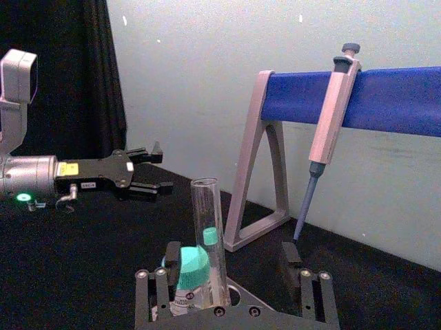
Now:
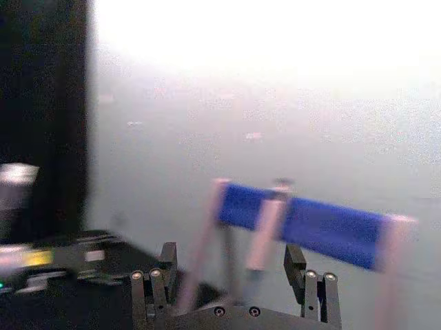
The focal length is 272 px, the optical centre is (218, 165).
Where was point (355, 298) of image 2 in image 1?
[438, 198]
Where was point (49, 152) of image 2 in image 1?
[77, 89]
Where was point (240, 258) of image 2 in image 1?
[289, 170]
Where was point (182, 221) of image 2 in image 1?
[221, 141]
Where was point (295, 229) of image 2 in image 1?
[366, 109]
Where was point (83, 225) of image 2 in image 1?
hidden
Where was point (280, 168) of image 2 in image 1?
[336, 54]
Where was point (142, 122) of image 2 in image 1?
[166, 38]
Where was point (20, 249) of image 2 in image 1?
[50, 159]
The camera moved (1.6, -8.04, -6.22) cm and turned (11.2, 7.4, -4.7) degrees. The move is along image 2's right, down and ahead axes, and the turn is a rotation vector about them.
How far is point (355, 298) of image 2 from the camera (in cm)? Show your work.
Match in image 1: (438, 198)
Lens distortion: small
With the camera's turn undone = (438, 198) rotated by (-11.2, -7.4, 4.7) degrees = (388, 265)
Parallax in x = 388 − 355 = 33 px
Pixels from centre = 388 − 218 = 170 px
Depth = (focal length × move right − pixels from centre × move ahead) ÷ parallax = (272 × 1.6 − 170 × (-6.22)) ÷ 33 = (435.2 − (-1057.4)) ÷ 33 = 1492.6 ÷ 33 = 45.2 cm
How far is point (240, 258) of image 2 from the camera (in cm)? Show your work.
Match in image 1: (289, 170)
Lens distortion: small
With the camera's turn undone = (289, 170) rotated by (-11.2, -7.4, 4.7) degrees = (251, 228)
Parallax in y = 228 − 258 = -30 px
Pixels from centre = 228 − 165 = 63 px
Depth = (focal length × move down − pixels from centre × move ahead) ÷ parallax = (272 × (-8.04) − 63 × (-6.22)) ÷ (-30) = (-2186.88 − (-391.86)) ÷ (-30) = -1795.02 ÷ (-30) = 59.8 cm
